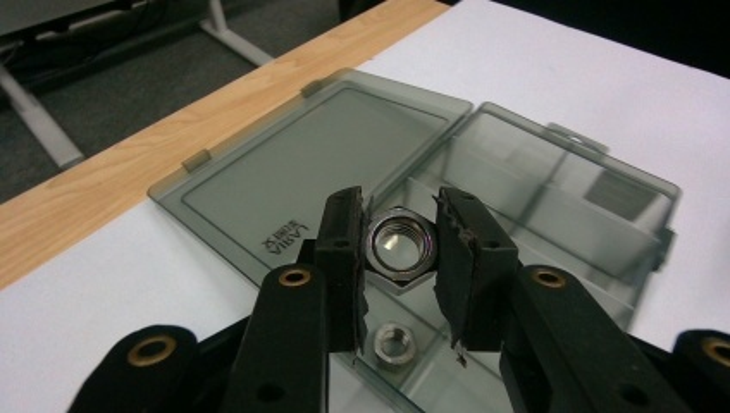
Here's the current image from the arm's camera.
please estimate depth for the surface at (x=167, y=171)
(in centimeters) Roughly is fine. 30 cm
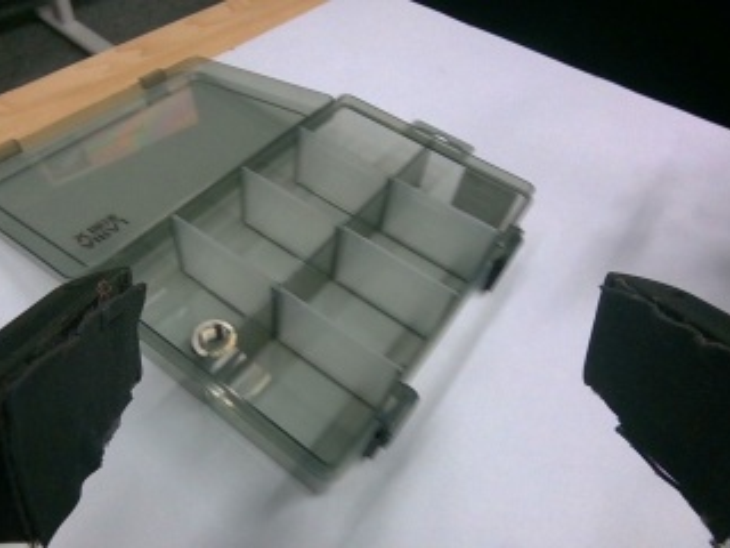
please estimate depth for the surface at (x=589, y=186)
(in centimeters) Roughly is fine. 36 cm
